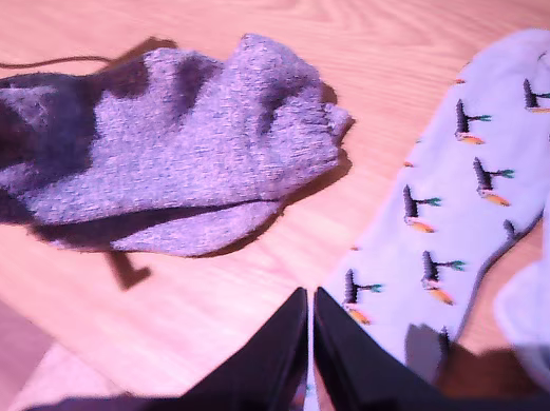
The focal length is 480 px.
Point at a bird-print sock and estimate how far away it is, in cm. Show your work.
Pixel: (475, 182)
Opposite edges: (410, 154), (528, 228)
Apparent size = sqrt((528 - 410)^2 + (228 - 154)^2) = 139 px
Physical size: about 7.5 cm
Depth = focal length * physical size / apparent size = 480 * 7.5 / 139 = 25.9 cm
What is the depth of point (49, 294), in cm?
28.8
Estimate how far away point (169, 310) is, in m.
0.273
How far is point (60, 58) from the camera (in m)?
0.363
